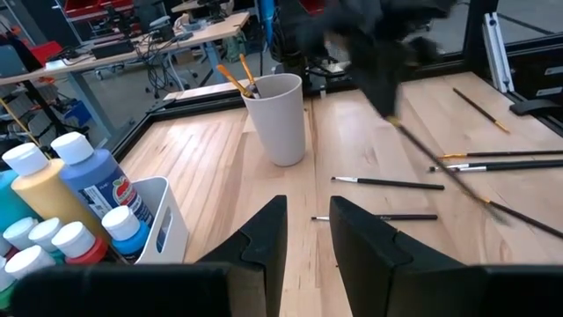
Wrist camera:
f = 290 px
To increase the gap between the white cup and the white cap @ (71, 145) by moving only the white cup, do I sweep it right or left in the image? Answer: right
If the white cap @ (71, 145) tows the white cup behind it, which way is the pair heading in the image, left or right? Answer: left
